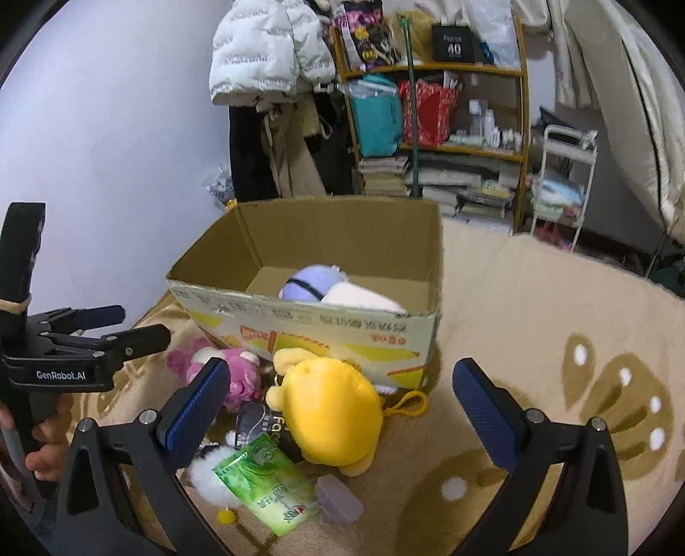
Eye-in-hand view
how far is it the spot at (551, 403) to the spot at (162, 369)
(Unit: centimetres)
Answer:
44.9 cm
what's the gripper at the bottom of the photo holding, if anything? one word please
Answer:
nothing
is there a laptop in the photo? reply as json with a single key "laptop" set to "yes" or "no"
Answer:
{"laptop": "no"}
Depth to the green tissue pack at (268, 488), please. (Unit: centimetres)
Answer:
14.0 cm
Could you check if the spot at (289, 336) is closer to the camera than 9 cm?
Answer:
no
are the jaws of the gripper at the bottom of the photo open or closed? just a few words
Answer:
they're wide open
